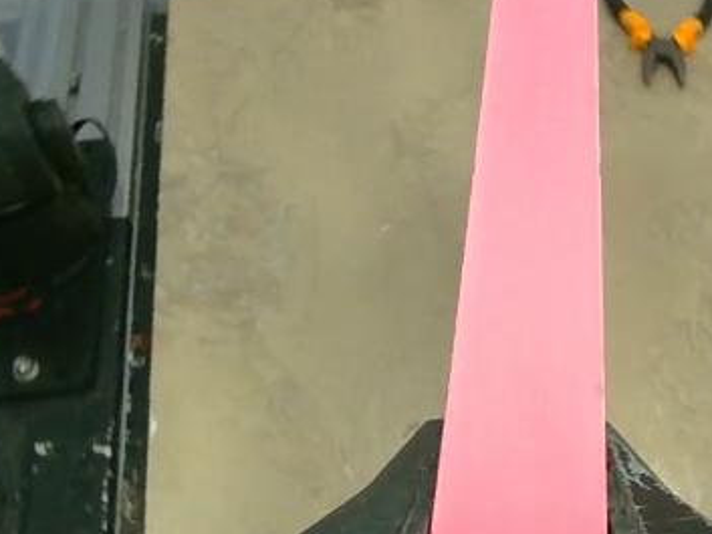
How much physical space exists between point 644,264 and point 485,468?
46.6 cm

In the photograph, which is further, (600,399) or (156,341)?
(156,341)

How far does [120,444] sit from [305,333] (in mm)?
116

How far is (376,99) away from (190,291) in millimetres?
201

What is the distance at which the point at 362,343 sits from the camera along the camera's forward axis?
0.524 meters

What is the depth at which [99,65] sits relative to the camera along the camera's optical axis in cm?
70.6

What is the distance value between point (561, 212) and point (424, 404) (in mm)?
377

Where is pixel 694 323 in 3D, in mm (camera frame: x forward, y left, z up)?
(506, -205, -34)

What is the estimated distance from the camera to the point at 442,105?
64.5 cm

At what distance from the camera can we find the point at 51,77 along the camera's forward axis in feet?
2.298

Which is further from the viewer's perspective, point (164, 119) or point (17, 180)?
point (164, 119)

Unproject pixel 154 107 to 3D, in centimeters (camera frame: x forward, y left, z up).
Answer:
(68.0, 14.2, 11.5)

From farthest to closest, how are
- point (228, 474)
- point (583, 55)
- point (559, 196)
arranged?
point (228, 474) > point (583, 55) > point (559, 196)

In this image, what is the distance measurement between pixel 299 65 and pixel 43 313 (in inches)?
10.29

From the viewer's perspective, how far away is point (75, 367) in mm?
531

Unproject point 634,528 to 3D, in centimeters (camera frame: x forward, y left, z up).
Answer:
(8.9, -2.9, -2.8)

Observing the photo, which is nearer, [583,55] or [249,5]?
[583,55]

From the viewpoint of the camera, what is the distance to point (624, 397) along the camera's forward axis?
48.1 centimetres

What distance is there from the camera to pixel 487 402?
4.30 inches

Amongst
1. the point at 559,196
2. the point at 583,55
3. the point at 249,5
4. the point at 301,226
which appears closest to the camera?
the point at 559,196

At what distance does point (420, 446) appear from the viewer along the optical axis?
0.411ft

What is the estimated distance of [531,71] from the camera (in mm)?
149

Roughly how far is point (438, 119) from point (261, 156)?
12.7 cm
